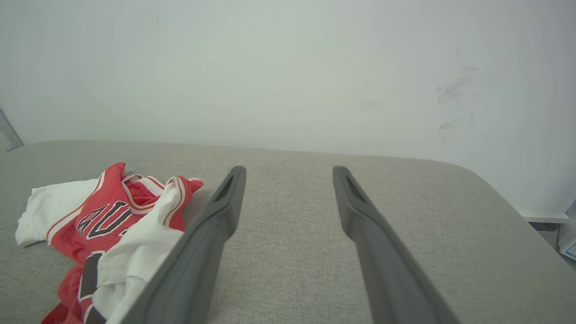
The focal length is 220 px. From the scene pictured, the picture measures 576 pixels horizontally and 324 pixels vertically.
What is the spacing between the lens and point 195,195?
0.339 m

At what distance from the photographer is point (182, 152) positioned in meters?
0.466

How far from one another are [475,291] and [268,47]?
570 mm

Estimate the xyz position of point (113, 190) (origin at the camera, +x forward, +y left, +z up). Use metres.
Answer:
(0.278, 0.224, -0.040)

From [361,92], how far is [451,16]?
23.8 cm

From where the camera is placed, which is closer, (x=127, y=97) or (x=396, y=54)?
(x=396, y=54)

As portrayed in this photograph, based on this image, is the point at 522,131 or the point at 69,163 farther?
the point at 522,131

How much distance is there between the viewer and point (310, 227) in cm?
29.0

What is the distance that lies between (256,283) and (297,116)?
0.458 meters

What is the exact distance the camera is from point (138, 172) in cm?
39.3

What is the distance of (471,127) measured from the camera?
567 mm

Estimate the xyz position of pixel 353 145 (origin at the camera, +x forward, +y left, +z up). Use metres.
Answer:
(0.632, -0.191, 0.042)

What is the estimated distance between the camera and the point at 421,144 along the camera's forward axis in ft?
1.992

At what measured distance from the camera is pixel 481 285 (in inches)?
9.10

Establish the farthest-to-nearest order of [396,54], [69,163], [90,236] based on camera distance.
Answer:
[396,54] → [69,163] → [90,236]

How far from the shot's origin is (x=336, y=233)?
0.928ft

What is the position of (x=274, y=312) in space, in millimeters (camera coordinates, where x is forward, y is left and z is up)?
(207, 11, -147)

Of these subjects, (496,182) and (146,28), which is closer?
(146,28)

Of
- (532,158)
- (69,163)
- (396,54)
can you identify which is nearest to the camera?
(69,163)

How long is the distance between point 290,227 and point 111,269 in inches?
7.38

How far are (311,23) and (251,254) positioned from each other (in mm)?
494

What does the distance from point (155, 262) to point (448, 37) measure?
0.665 metres

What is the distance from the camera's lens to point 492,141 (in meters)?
0.578
